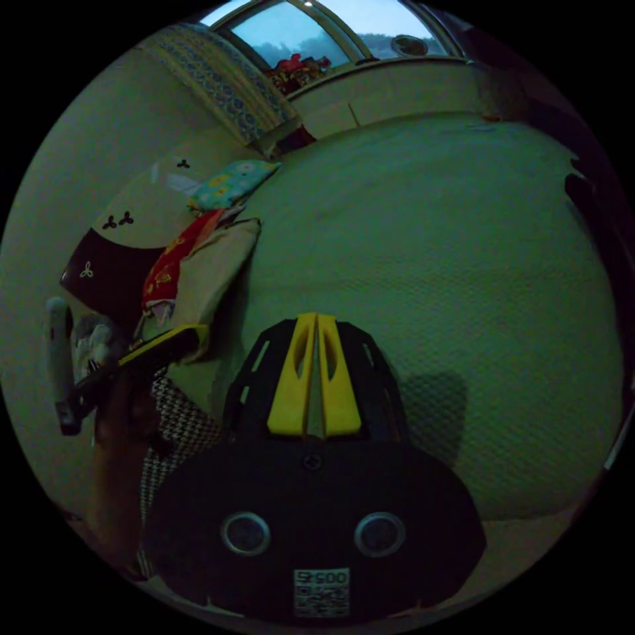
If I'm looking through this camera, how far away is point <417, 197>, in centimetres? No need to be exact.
Its depth is about 28 centimetres.
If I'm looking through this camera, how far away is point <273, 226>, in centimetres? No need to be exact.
Its depth is about 51 centimetres.
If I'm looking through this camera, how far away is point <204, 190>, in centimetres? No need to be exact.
Its depth is about 95 centimetres.
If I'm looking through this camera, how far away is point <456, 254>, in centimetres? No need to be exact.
Its depth is about 20 centimetres.
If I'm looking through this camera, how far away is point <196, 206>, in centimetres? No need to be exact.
Its depth is about 99 centimetres.
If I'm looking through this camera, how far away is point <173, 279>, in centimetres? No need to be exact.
Its depth is about 73 centimetres.
